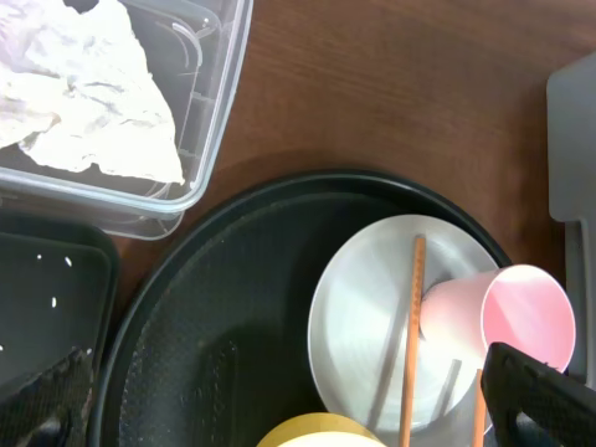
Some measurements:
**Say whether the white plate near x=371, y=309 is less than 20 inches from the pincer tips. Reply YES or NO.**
YES.

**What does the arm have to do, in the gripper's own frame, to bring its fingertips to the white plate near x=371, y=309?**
Right: 2.6 inches; down: 5.2 inches; forward: 7.5 inches.

